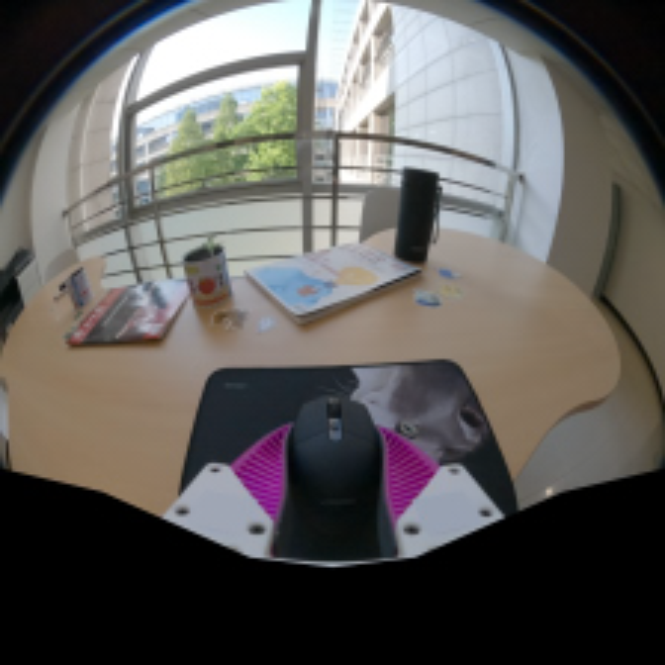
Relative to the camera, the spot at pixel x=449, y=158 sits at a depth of 4.6 feet.
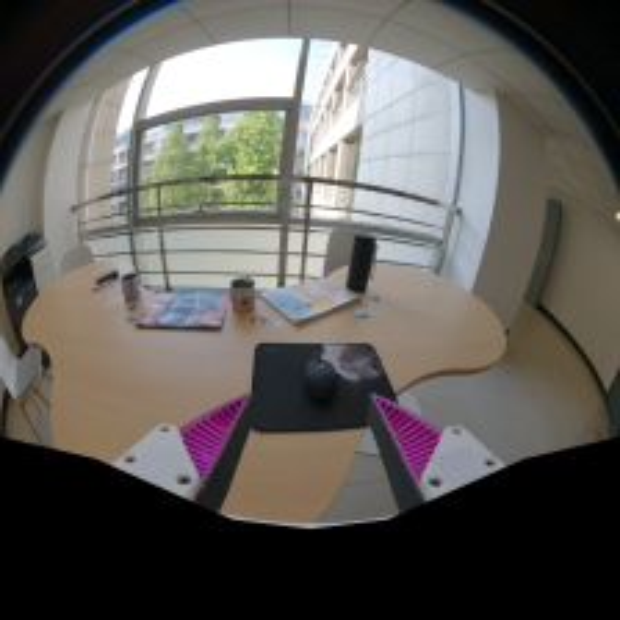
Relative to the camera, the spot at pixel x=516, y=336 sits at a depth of 6.6 feet.
